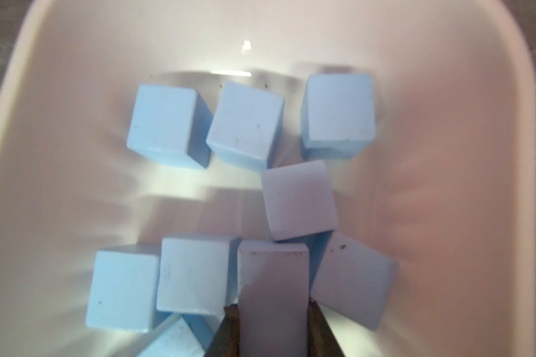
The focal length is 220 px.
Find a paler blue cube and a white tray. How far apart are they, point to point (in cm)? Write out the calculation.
Paler blue cube: pixel (122, 299), depth ≈ 9.4 cm
White tray: pixel (37, 240), depth ≈ 8.3 cm
Offset across the image ≈ 3.6 cm
Depth offset = 9.4 - 8.3 = 1.1 cm
Total distance = √(offset across the image² + depth offset²) = √(3.6² + 1.1²) = 3.8 cm
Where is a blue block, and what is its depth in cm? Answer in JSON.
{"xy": [173, 115], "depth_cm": 10.2}
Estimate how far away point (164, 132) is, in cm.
10.2
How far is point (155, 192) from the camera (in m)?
0.129
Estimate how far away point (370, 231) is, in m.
0.125
